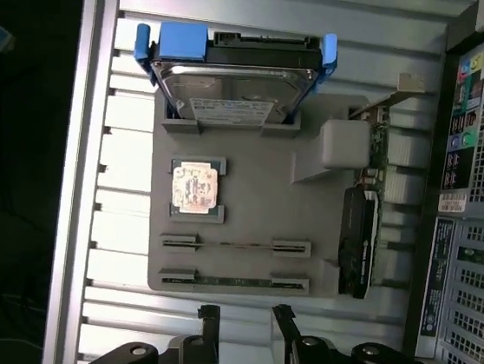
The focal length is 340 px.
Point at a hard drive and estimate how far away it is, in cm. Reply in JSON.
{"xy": [232, 78], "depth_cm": 20.7}
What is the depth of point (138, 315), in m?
0.359
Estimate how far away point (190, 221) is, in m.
0.343
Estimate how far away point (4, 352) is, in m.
1.204
